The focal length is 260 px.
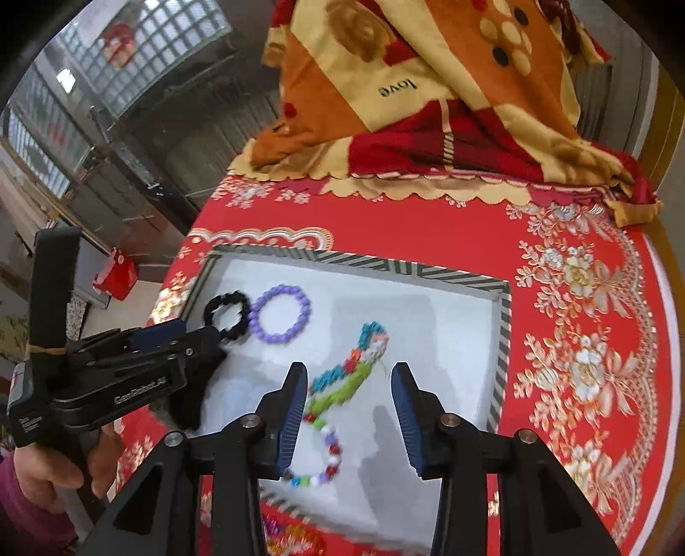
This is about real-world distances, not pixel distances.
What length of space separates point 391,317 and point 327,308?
0.208ft

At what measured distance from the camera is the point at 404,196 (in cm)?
30.2

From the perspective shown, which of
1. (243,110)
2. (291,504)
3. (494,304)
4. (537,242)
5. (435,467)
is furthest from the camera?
(243,110)

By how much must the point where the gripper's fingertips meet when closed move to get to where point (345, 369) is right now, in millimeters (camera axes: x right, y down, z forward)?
(-1, 21, 95)

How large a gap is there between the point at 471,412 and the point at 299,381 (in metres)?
0.157

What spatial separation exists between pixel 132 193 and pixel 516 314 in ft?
4.408

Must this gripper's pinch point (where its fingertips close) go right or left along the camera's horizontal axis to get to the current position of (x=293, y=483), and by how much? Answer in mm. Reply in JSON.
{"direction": "left", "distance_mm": 47}

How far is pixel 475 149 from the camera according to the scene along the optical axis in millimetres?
282

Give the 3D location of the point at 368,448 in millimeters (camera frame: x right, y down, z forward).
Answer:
(20, 121, 196)

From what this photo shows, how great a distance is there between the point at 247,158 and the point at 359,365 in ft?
1.456

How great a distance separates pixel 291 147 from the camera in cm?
37.7

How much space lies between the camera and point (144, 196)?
0.828 meters

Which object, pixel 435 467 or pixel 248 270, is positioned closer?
pixel 435 467

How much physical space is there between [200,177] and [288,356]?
3.074ft

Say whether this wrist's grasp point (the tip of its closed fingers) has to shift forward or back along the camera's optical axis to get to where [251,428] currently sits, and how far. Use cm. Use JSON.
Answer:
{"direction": "back", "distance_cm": 5.6}

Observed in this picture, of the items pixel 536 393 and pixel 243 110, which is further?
pixel 243 110

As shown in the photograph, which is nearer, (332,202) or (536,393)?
(536,393)

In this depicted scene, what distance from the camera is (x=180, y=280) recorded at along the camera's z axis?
344 mm

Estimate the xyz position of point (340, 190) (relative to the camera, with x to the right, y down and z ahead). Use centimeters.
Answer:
(-0.6, -15.2, 33.2)

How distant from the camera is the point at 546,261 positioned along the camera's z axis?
0.731 ft

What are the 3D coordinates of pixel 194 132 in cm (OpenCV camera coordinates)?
(-49.0, -55.4, 61.8)

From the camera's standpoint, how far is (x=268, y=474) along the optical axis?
6.5 centimetres

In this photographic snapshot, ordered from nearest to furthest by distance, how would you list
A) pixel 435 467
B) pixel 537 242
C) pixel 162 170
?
1. pixel 435 467
2. pixel 537 242
3. pixel 162 170

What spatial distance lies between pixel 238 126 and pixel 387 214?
0.621 meters

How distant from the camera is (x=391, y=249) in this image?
277 mm

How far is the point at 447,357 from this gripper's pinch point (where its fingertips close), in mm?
120

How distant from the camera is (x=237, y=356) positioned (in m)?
0.265
